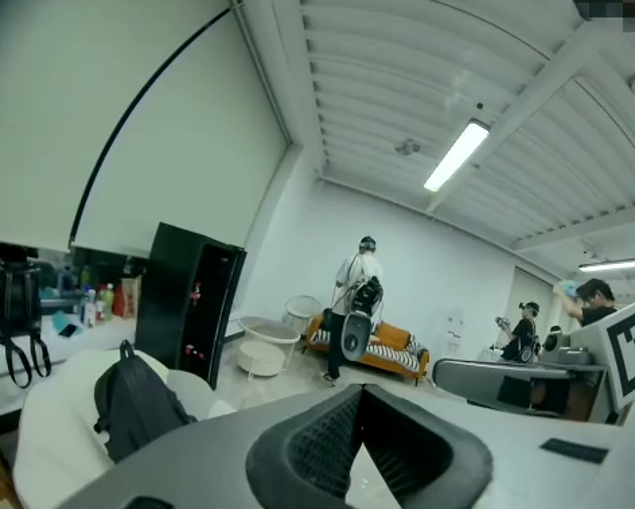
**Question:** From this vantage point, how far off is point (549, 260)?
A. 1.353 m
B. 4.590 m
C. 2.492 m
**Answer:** C

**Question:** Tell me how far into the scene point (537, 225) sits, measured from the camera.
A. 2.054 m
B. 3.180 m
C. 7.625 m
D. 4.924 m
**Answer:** A

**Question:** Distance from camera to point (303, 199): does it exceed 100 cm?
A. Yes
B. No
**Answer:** A

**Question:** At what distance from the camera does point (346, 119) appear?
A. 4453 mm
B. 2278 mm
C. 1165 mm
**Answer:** B

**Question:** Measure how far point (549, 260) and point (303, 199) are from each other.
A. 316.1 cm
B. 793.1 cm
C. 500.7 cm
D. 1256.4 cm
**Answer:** C

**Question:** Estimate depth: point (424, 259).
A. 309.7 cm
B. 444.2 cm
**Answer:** A

